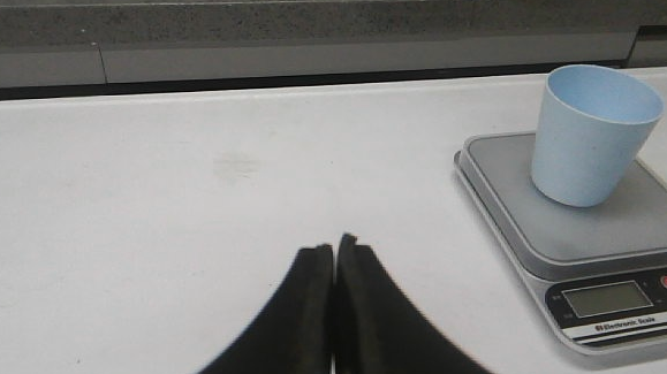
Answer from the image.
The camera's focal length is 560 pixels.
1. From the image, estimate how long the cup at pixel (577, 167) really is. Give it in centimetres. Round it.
10 centimeters
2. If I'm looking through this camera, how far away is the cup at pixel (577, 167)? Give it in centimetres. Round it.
39 centimeters
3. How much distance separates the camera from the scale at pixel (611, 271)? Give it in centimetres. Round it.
38 centimeters
